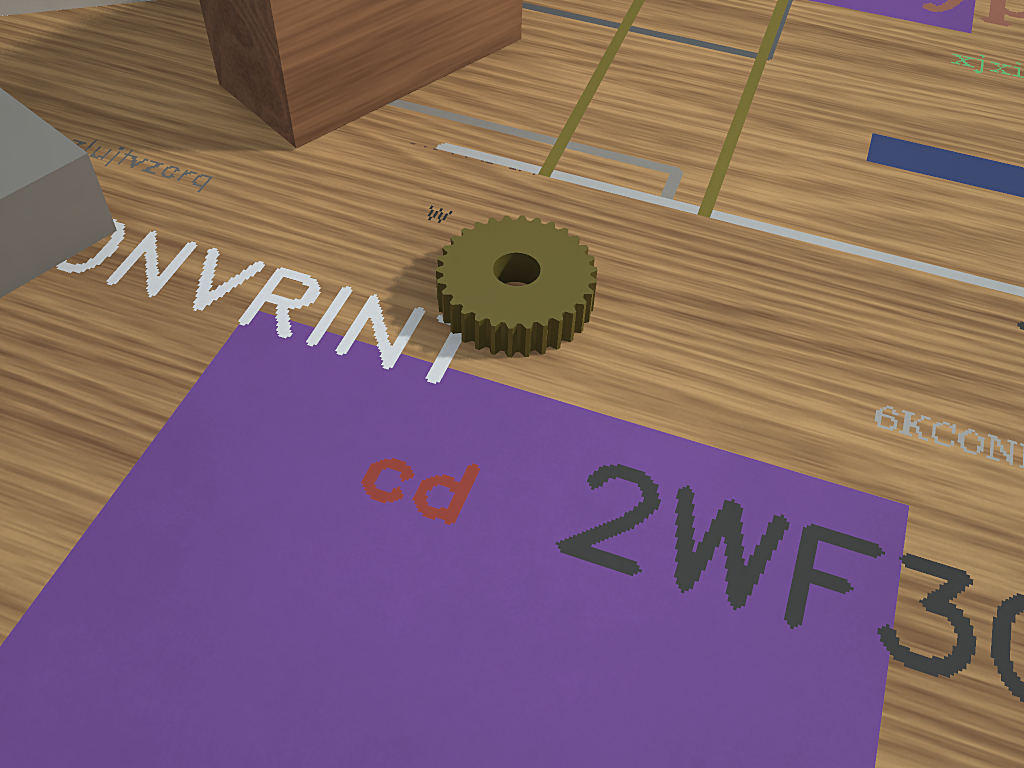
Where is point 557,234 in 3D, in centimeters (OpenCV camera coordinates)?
(1.1, -3.6, 23.9)

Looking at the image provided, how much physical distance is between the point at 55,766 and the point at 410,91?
7.78 inches

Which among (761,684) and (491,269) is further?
(491,269)

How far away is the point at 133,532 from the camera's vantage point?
0.195 m

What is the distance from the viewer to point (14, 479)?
202 millimetres

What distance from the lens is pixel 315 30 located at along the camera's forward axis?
25.2cm

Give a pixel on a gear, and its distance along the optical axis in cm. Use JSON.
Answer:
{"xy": [516, 308], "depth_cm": 22.3}

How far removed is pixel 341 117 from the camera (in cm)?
27.6

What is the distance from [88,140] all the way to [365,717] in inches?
7.21

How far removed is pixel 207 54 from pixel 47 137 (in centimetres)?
7.9

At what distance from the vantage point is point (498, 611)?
0.612 ft

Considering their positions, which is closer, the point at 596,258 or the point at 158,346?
the point at 158,346

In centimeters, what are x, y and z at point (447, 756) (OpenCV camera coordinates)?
(-1.1, 6.3, 16.9)

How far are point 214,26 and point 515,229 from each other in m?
0.106

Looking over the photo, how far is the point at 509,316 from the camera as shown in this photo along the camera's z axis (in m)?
0.221

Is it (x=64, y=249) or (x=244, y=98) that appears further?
(x=244, y=98)

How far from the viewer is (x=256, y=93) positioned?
0.272 meters

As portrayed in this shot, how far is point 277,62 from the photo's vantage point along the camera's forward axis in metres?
0.252
